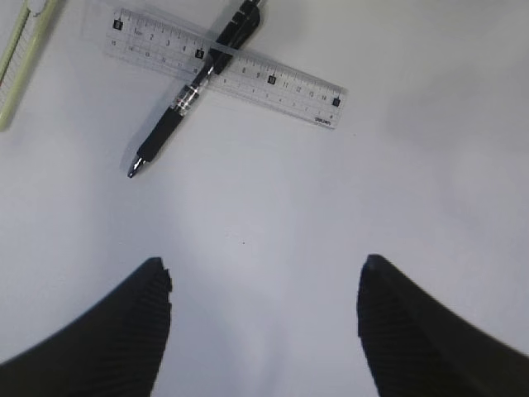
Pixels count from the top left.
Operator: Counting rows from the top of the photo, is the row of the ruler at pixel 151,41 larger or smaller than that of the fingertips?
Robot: Smaller
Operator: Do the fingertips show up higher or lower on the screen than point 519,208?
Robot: Lower
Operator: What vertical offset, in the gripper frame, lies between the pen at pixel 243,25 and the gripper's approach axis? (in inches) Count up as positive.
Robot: 2
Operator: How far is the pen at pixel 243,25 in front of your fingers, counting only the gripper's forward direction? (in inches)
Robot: 7
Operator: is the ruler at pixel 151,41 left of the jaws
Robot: Yep
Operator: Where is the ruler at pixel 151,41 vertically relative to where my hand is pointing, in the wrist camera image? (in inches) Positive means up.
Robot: 2
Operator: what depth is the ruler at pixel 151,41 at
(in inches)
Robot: 10
